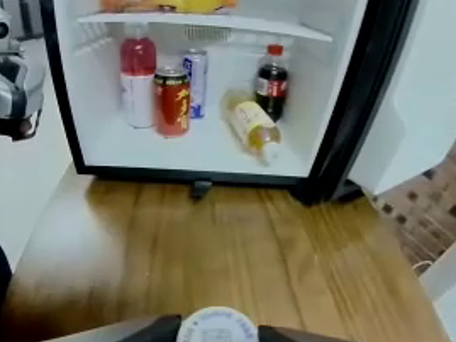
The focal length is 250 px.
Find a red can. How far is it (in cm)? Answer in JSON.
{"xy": [170, 80], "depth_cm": 39.3}
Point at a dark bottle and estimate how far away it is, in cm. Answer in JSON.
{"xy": [272, 80], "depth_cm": 46.9}
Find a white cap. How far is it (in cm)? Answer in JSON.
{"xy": [216, 339], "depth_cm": 9.4}
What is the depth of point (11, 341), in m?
0.225
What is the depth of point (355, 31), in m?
0.280
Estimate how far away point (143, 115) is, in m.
0.451
